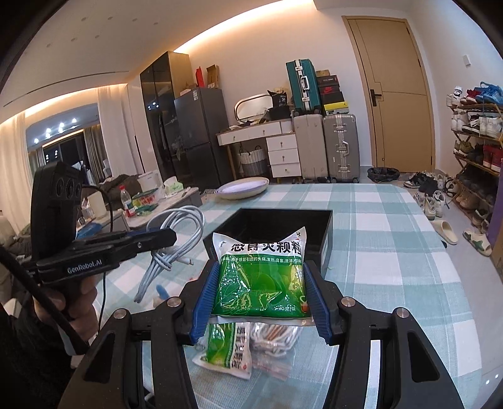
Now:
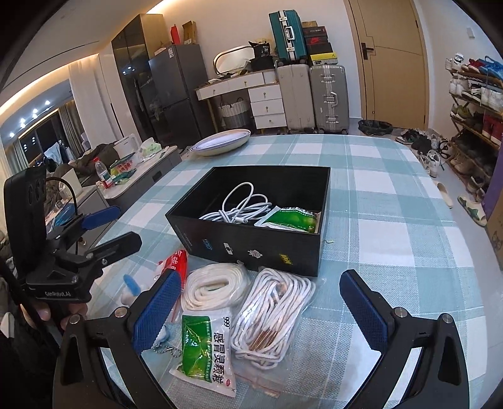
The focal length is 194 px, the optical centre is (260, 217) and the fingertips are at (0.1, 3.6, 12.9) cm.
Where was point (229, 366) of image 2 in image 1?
[247, 353]
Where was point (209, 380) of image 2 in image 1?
[228, 366]
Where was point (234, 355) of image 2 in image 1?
[251, 345]
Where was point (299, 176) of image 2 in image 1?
[308, 216]
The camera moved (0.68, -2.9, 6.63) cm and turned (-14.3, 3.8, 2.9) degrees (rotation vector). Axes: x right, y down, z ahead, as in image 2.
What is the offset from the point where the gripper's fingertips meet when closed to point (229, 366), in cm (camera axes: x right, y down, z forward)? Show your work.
Match in image 1: (247, 353)
Lens distortion: too large to triangulate
Depth ≈ 12.8 cm
Right of the camera ≈ -2.7 cm
Down from the camera ≈ 12.8 cm
From the fingertips = (right, down, depth) − fingertips = (-2.7, 12.8, 12.8) − (0.1, 3.6, 12.9) = (-2.8, 9.2, -0.1) cm
Between the fingers? no
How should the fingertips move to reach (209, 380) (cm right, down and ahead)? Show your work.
Match in image 1: (228, 366)
Lens distortion: too large to triangulate
Depth ≈ 11.8 cm
Right of the camera ≈ -4.4 cm
Down from the camera ≈ 14.0 cm
From the fingertips = (right, down, depth) − fingertips = (-4.4, 14.0, 11.8) − (0.1, 3.6, 12.9) = (-4.5, 10.4, -1.1) cm
Between the fingers? no
